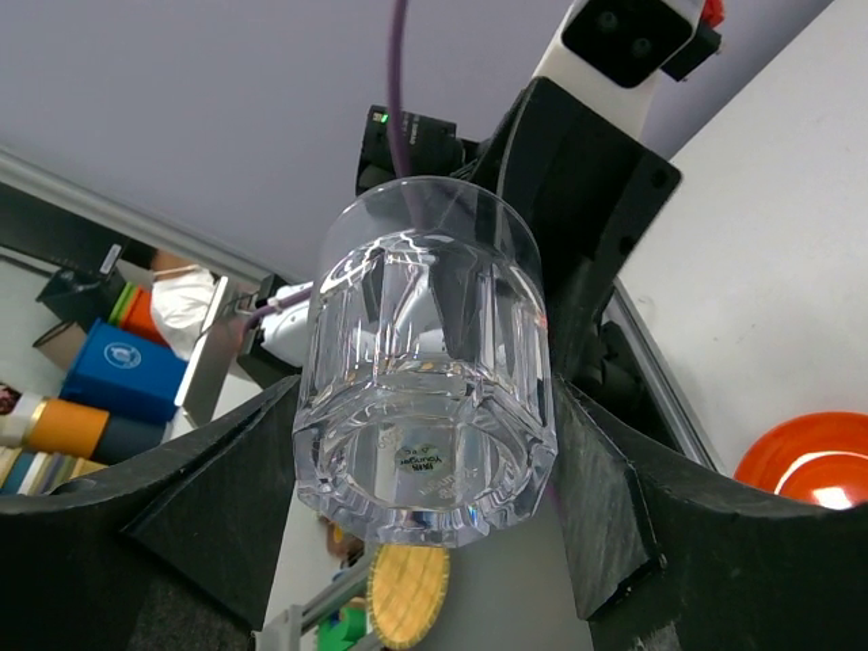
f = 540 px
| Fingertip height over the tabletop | 39 cm |
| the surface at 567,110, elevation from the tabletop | 36 cm |
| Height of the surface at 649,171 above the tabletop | 32 cm |
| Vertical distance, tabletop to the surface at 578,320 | 33 cm |
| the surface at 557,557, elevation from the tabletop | 0 cm |
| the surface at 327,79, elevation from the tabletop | 40 cm |
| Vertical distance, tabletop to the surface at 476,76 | 26 cm |
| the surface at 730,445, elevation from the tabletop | 0 cm |
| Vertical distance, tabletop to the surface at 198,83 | 51 cm |
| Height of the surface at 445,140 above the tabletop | 36 cm |
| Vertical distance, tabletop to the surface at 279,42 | 45 cm |
